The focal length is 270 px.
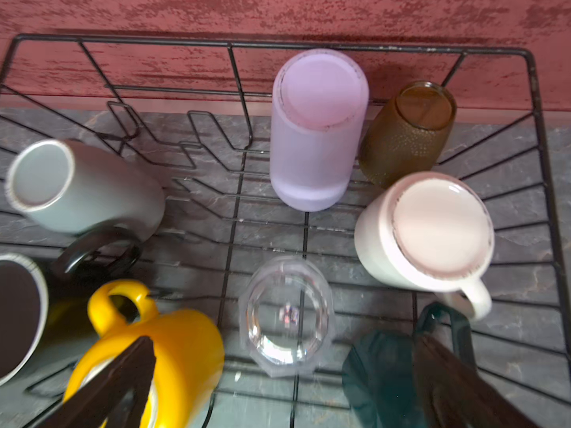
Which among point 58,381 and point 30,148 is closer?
point 30,148

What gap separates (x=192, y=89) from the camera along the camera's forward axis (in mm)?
316

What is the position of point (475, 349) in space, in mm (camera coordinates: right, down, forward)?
(188, 125, 274)

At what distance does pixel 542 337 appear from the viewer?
0.902ft

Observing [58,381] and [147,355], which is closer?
[147,355]

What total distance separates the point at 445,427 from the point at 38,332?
0.220 metres

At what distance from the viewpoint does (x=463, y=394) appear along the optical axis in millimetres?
70

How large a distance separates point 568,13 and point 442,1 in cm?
10.6

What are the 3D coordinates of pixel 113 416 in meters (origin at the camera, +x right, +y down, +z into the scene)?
(-0.053, 0.058, 0.084)

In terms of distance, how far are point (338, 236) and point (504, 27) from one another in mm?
229

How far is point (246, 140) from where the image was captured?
0.317 m

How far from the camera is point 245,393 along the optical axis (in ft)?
0.881

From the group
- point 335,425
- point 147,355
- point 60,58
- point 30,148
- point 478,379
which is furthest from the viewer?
point 60,58

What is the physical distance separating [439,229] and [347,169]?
0.076 m

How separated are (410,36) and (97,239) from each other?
0.311 meters

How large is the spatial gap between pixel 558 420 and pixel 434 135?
28.0cm

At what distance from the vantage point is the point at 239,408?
26.7cm

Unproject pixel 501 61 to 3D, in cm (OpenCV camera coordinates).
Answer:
(21.6, -14.4, 26.3)

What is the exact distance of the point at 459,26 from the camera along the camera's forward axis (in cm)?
22.7

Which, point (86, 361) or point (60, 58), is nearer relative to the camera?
point (86, 361)

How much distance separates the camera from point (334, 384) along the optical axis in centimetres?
26.8

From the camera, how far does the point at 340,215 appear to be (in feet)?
0.976

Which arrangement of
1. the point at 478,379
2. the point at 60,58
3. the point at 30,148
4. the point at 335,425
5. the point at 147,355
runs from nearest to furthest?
the point at 478,379, the point at 147,355, the point at 30,148, the point at 335,425, the point at 60,58
